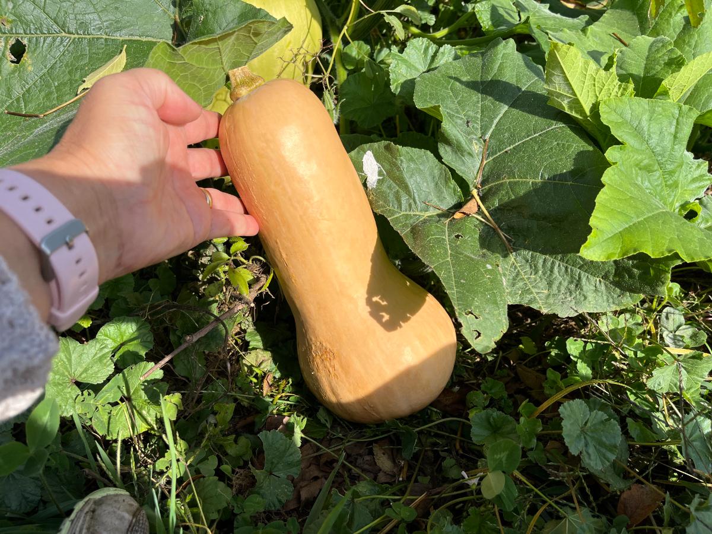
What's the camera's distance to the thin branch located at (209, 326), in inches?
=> around 27.6 in
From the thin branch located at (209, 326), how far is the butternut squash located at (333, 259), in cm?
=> around 11.8 cm
